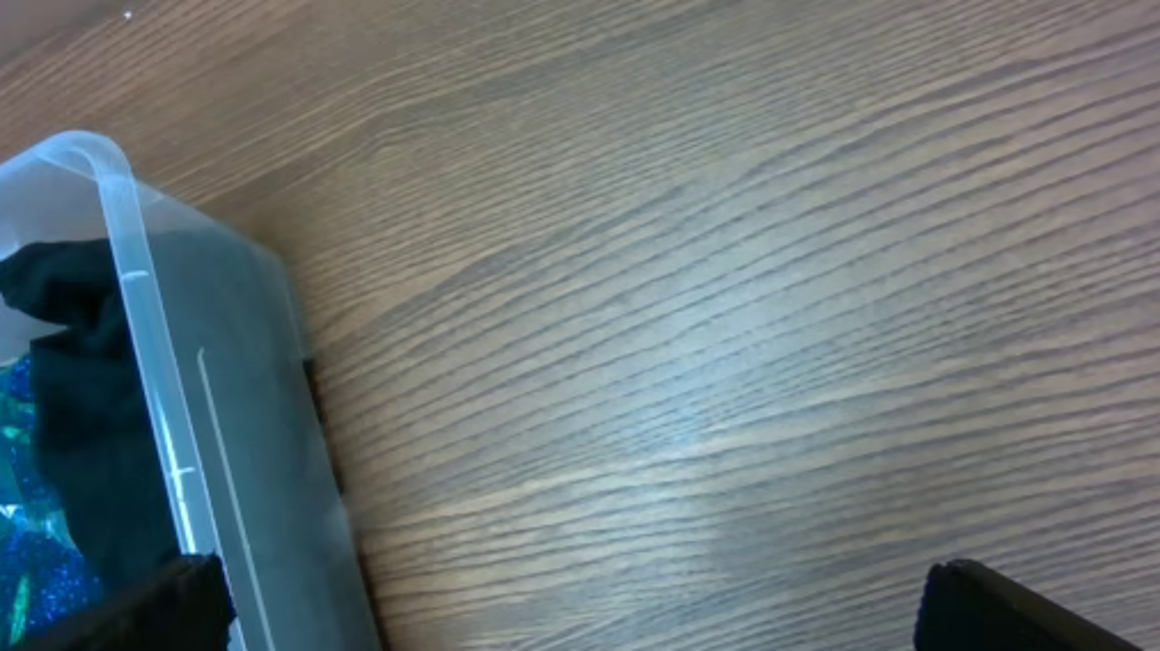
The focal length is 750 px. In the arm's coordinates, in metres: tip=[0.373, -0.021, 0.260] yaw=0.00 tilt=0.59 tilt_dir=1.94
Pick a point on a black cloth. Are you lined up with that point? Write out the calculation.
Black cloth: pixel (99, 464)
Going straight down, the gripper lands at: (708, 464)
Offset right in the picture ≈ -0.276 m
Offset up in the picture ≈ -0.003 m
Picture right, in the arm's axes = (cos(yaw), sin(yaw)) = (cos(0.00), sin(0.00)) = (1.000, 0.000)
Picture up, in the arm's axes = (-sin(yaw), cos(yaw)) = (0.000, 1.000)
Move = offset right × picture right + offset up × picture up = -0.276 × (1.000, 0.000) + (-0.003) × (0.000, 1.000) = (-0.276, -0.003) m
New position = tip + move = (0.373, -0.021) + (-0.276, -0.003) = (0.097, -0.024) m
Length of the move = √((-0.276)² + (-0.003)²) = 0.276 m
Lined up (within 0.02 m)? 0.276 ≥ 0.02, so no
